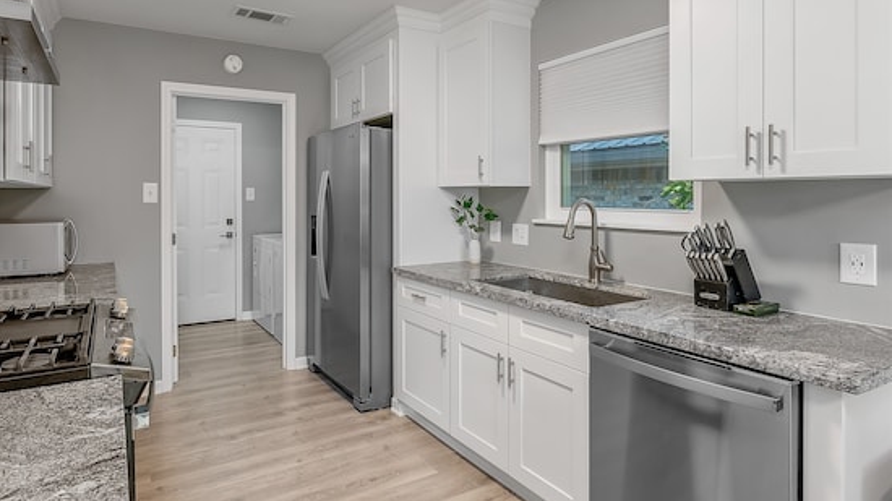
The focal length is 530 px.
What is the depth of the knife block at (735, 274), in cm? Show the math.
Edge pixels: (693, 297), (754, 276)
Actual size ≈ 22.7 cm
Apparent size = √((754 − 693)² + (297 − 276)²) = 65 px
Distance from the camera = focal length × actual size / apparent size = 530 × 22.7 / 65 = 185.1 cm
